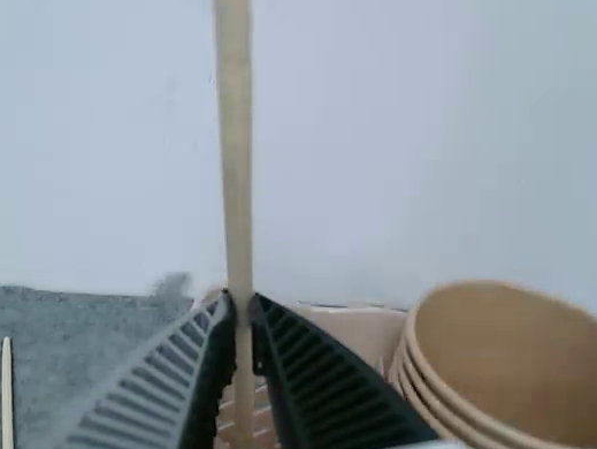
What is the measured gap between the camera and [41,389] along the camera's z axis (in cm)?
33.1

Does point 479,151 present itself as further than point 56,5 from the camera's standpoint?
Yes

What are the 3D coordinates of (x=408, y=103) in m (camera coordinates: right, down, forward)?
(0.085, -0.094, 0.407)

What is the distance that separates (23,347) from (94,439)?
0.329 meters

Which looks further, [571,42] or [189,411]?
[571,42]

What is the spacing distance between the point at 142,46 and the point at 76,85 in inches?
2.15

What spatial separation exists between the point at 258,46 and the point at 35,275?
0.262 meters

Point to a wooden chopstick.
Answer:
(231, 131)

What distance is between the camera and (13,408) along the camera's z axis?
316 millimetres

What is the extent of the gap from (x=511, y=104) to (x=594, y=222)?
0.490ft

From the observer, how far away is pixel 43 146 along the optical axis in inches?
15.14

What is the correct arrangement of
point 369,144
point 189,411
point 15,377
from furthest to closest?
point 369,144, point 15,377, point 189,411

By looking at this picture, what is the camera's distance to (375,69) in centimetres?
39.1

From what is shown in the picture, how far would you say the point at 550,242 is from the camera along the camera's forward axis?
0.481 metres

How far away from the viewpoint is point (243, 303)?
131mm

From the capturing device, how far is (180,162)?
0.409 m

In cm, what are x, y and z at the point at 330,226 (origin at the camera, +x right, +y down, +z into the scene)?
(2.8, 0.2, 45.5)

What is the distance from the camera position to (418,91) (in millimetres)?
402
